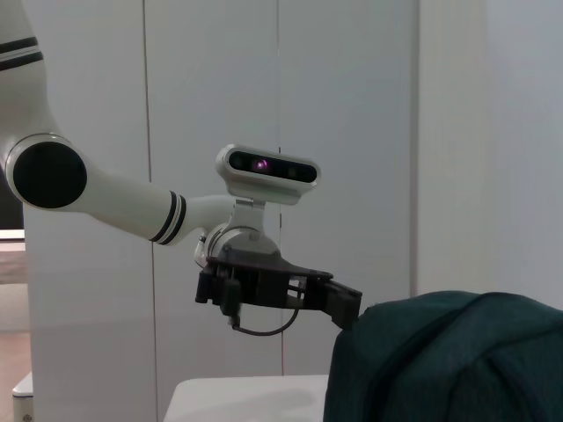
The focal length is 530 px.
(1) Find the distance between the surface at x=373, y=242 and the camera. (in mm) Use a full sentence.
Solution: The camera is separated from the surface at x=373, y=242 by 1493 millimeters.
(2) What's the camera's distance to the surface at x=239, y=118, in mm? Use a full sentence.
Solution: Looking through the camera, the surface at x=239, y=118 is about 1490 millimeters away.
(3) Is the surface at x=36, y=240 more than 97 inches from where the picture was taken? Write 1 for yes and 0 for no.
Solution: 0
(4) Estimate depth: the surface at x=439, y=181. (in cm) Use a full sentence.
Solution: In camera coordinates, the surface at x=439, y=181 has a depth of 128.8 centimeters.
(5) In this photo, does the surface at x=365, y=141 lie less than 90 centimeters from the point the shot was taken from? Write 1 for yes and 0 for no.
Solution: 0
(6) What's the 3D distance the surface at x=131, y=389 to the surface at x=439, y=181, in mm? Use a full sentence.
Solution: Between the surface at x=131, y=389 and the surface at x=439, y=181, the distance is 1052 millimeters.
